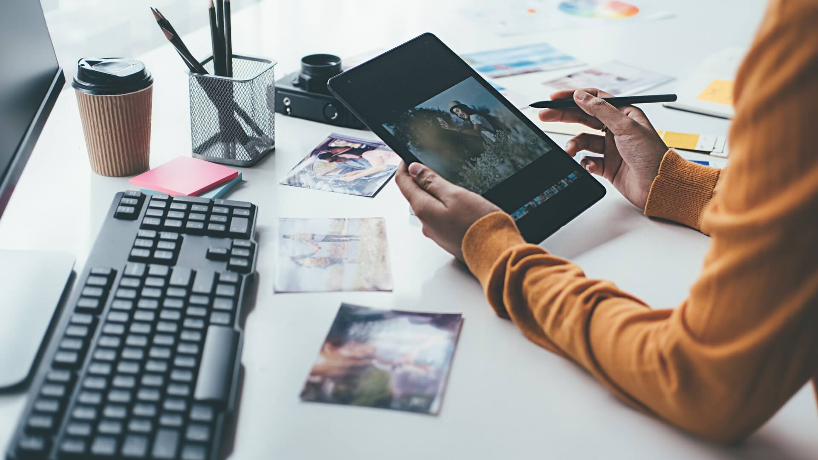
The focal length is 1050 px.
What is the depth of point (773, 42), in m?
0.665
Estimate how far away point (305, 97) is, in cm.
113.5
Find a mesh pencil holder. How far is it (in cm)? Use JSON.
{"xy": [234, 112], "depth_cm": 102.5}
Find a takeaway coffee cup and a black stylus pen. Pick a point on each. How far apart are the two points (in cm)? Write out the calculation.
Takeaway coffee cup: pixel (115, 114), depth ≈ 96.3 cm
Black stylus pen: pixel (609, 99), depth ≈ 104.1 cm
Offset across the image ≈ 46.8 cm
Depth offset = 104.1 - 96.3 = 7.8 cm
Total distance = √(offset across the image² + depth offset²) = √(46.8² + 7.8²) = 47.4 cm
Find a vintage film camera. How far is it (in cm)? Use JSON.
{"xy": [314, 93], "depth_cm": 112.9}
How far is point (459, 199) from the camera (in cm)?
87.2
